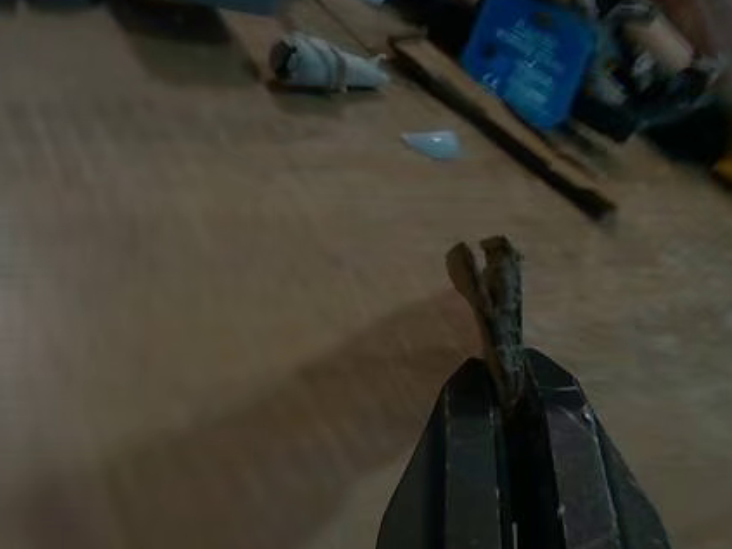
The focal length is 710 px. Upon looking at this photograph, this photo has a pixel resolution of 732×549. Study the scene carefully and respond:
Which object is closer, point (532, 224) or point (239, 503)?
point (239, 503)

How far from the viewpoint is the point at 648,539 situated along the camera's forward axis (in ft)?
0.220

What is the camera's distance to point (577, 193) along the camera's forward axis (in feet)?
1.119

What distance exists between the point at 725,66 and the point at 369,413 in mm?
453

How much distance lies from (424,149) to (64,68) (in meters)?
0.133

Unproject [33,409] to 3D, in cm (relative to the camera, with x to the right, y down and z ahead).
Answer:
(-6.1, 2.5, 13.9)

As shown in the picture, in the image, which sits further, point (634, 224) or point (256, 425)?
point (634, 224)

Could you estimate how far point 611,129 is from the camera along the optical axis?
40.0cm

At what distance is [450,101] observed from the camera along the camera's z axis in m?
0.340

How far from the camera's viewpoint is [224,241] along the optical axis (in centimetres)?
19.4

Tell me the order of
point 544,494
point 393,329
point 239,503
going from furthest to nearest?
point 393,329
point 239,503
point 544,494

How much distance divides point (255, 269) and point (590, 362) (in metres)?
0.123

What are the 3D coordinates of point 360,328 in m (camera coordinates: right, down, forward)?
(-0.001, 0.015, 0.196)

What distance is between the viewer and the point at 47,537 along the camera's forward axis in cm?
12.5

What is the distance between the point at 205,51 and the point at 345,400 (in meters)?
0.147

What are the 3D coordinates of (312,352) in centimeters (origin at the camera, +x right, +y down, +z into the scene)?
(-1.3, 2.0, 18.2)

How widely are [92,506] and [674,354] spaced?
227mm

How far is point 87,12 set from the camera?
0.790ft

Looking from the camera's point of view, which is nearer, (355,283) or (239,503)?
(239,503)

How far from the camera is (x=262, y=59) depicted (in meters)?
0.274

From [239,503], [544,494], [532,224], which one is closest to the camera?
[544,494]

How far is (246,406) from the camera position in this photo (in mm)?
161

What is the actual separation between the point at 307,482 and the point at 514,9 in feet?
1.010
